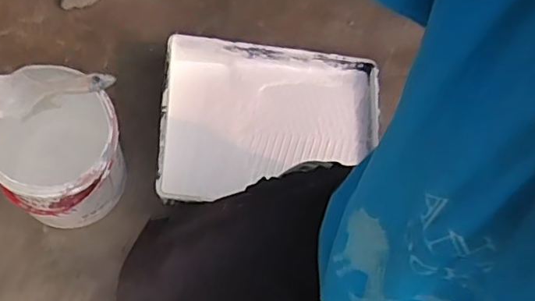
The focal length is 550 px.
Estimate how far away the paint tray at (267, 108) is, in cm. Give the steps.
Edge pixels: (160, 118), (380, 118)
Physical span ~ 34.8 cm
Span in pixels = 380 - 160 = 220 px
Depth = focal length * physical span / span in pixels = 550 * 34.8 / 220 = 87.0 cm
